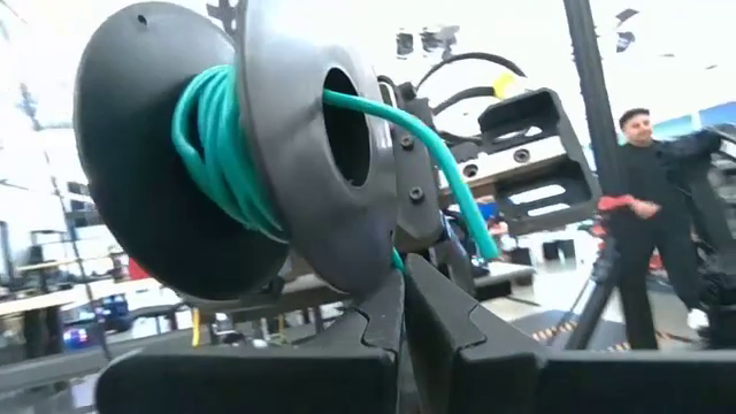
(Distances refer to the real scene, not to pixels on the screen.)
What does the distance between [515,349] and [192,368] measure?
0.148 feet

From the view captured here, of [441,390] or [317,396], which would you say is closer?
[317,396]

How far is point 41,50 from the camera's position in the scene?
10.233 ft

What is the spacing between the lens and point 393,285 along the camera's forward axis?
0.084 metres

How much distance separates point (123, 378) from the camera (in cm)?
3.4

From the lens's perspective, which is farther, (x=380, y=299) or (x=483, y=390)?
(x=380, y=299)

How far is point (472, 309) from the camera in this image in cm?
7.1

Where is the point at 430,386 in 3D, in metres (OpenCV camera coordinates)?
(0.012, 0.037, 0.078)

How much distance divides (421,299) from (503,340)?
0.078 ft

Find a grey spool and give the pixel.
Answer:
(253, 138)

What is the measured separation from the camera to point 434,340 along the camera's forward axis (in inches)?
2.90

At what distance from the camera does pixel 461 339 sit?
6.2cm

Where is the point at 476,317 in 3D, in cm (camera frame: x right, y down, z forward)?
(1.9, 2.0, 6.8)

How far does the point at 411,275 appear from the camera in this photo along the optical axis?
3.63 inches

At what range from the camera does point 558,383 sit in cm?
3.6

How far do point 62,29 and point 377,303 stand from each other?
4279mm

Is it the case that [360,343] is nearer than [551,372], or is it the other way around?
[551,372]

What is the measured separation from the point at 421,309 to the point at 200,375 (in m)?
0.056
